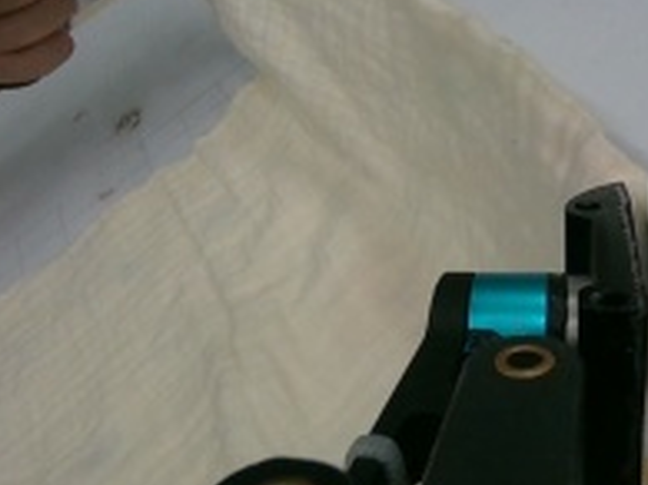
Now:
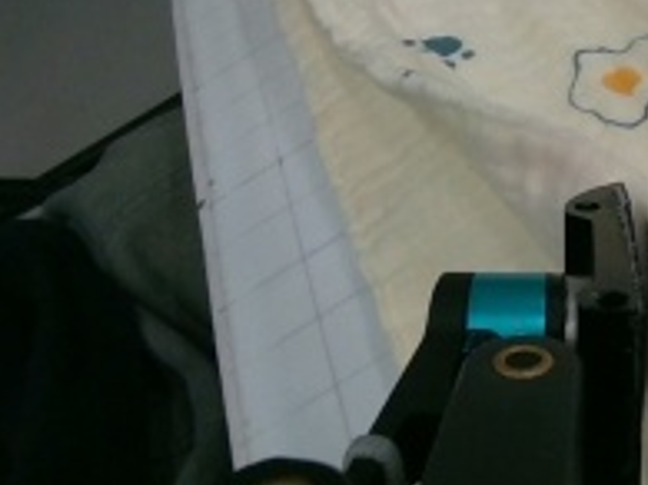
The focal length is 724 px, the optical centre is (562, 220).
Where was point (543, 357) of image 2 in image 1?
on the gripper
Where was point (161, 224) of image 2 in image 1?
out of view
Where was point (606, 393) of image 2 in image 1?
on the gripper
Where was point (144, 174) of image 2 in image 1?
out of view
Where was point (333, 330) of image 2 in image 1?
out of view
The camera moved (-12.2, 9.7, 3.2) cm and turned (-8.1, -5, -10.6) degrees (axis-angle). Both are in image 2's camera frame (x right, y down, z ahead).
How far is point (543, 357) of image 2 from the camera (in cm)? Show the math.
In image 1: it moves with the camera, so can't triangulate
Estimated depth ≈ 7.1 cm
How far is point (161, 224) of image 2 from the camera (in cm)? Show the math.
In image 1: out of view, so can't triangulate
Estimated depth ≈ 33.6 cm
